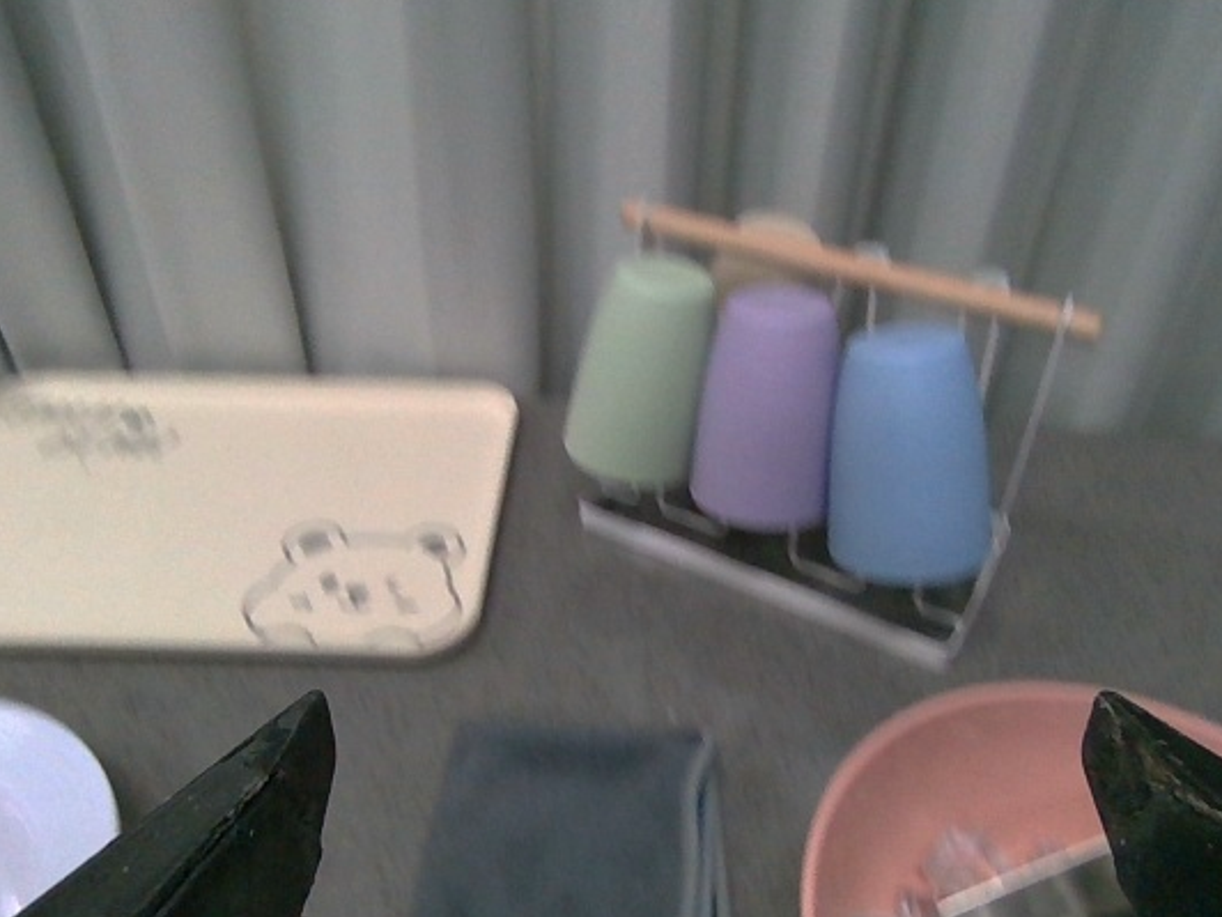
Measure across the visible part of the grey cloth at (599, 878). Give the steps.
Physical size: about 12.2 cm
Opposite edges: (421, 871), (723, 884)
Size in the image = sqrt((723 - 421)^2 + (884 - 871)^2) = 302 px
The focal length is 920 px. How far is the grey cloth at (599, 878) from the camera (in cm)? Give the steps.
Distance = focal length * physical size / size in the image = 920 * 12.2 / 302 = 37.2 cm
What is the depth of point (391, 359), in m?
0.685
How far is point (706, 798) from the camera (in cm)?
38.8
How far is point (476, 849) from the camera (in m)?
0.377
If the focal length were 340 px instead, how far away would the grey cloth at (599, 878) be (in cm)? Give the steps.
Distance = focal length * physical size / size in the image = 340 * 12.2 / 302 = 13.7 cm
